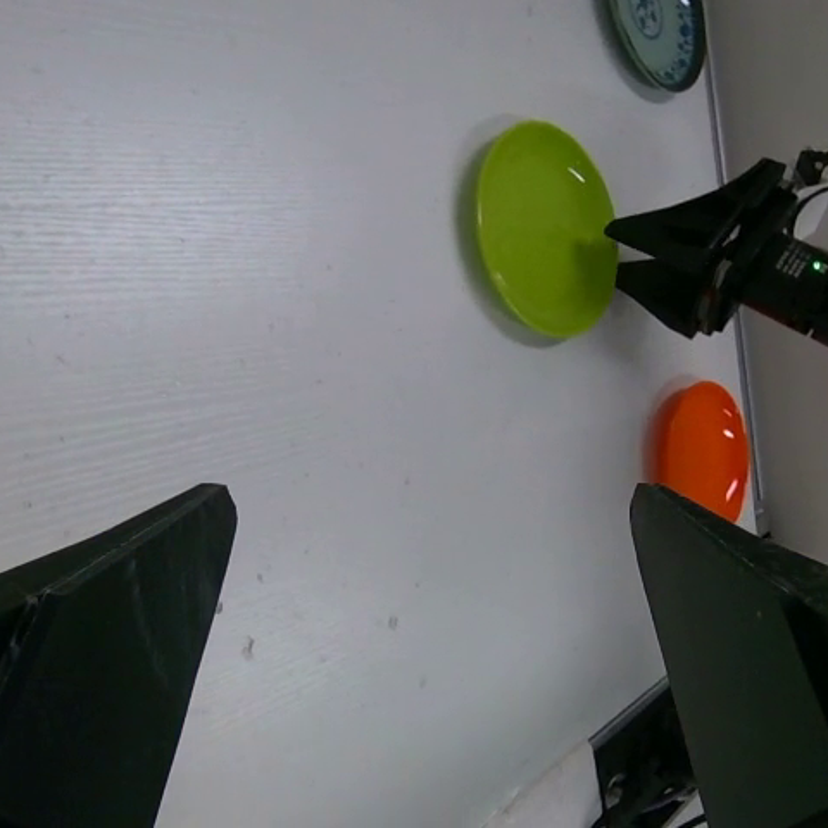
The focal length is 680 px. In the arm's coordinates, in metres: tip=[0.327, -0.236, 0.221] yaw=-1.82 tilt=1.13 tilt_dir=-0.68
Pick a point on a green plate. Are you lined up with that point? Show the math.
Green plate: pixel (545, 226)
Where the gripper would land, going straight down: (142, 487)
Gap right in the picture ≈ 0.269 m
Gap up in the picture ≈ 0.183 m
Picture right, in the arm's axes = (cos(yaw), sin(yaw)) = (cos(-1.82), sin(-1.82)) = (-0.247, -0.969)
Picture up, in the arm's axes = (-sin(yaw), cos(yaw)) = (0.969, -0.247)
Move = gap right × picture right + gap up × picture up = 0.269 × (-0.247, -0.969) + 0.183 × (0.969, -0.247) = (0.111, -0.306) m
Target = tip + move = (0.327, -0.236) + (0.111, -0.306) = (0.438, -0.542) m
Distance to move = √(0.111² + (-0.306)²) = 0.326 m
Lined up (within 0.02 m)? 0.326 ≥ 0.02, so no
